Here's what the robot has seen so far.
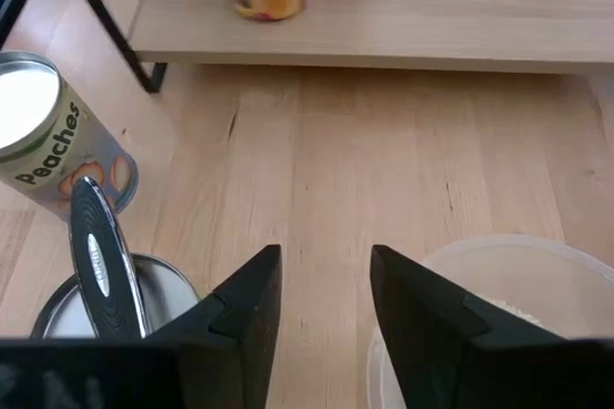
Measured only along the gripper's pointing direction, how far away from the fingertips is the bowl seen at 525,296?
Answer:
9 centimeters.
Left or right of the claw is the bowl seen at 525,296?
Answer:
Right.
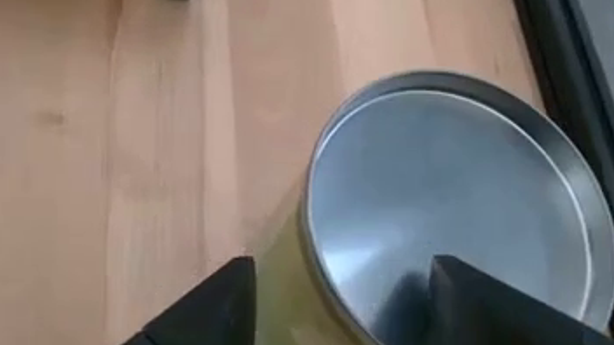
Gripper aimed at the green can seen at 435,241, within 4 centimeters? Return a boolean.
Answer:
True
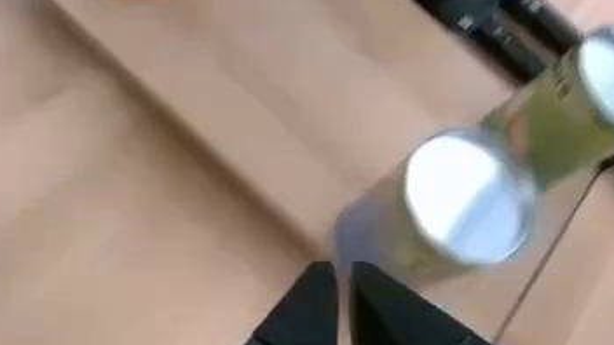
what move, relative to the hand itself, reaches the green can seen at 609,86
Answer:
Right 16 centimeters, up 1 centimeter, forward 21 centimeters.
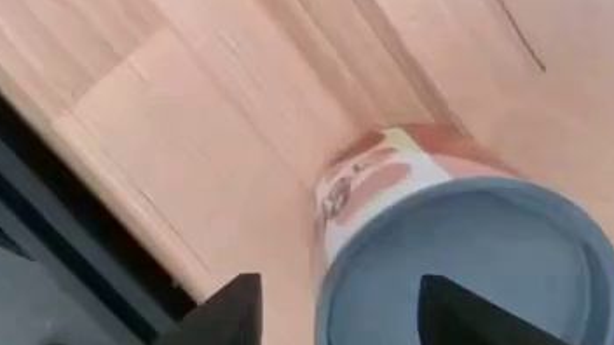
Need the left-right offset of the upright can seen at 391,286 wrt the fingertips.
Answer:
Right 1 centimeter.
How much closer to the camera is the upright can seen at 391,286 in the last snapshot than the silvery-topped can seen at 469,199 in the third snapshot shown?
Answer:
14 centimeters.
